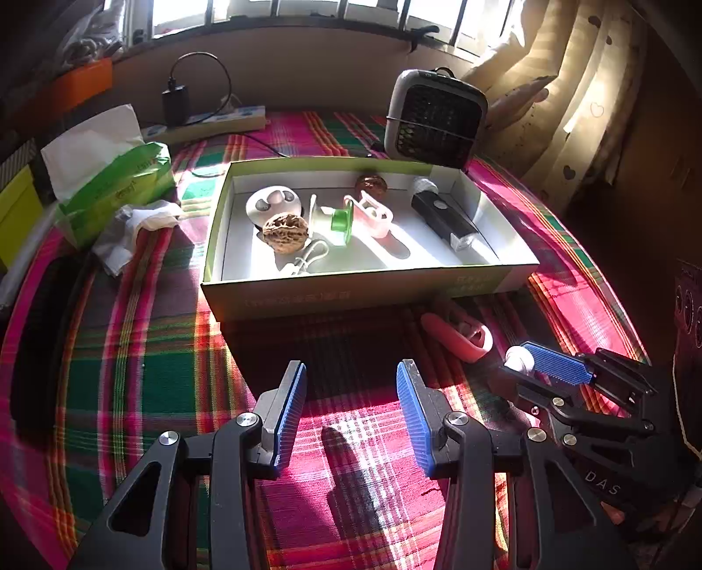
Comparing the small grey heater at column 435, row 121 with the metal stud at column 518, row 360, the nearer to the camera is the metal stud.
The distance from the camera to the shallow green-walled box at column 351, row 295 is 16 cm.
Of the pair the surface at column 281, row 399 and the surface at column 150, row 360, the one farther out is the surface at column 150, row 360.
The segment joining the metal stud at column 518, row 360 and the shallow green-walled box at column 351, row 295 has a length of 11 cm.
